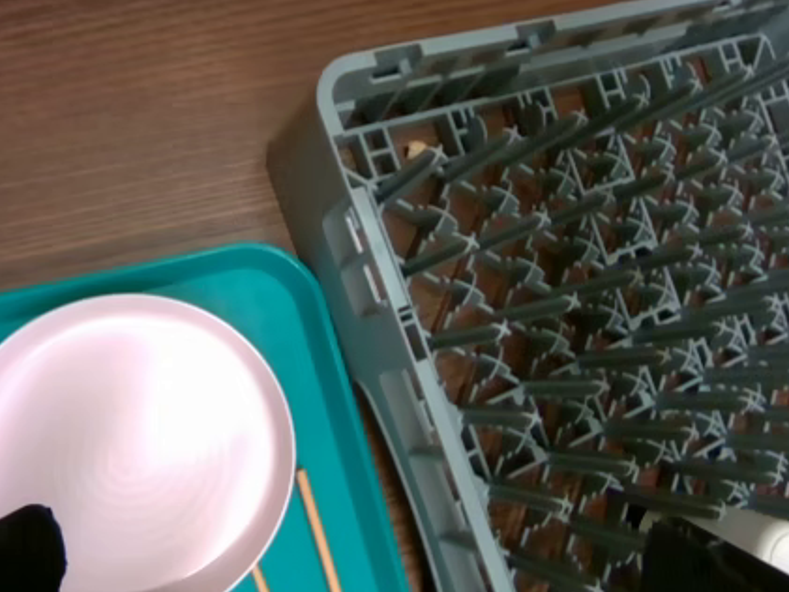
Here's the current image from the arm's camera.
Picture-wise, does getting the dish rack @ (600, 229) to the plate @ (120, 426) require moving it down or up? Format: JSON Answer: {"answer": "down"}
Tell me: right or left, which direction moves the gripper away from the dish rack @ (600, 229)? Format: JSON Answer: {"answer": "left"}
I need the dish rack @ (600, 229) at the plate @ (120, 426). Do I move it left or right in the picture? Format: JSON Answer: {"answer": "left"}
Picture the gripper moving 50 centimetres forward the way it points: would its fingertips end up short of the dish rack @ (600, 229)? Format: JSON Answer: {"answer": false}
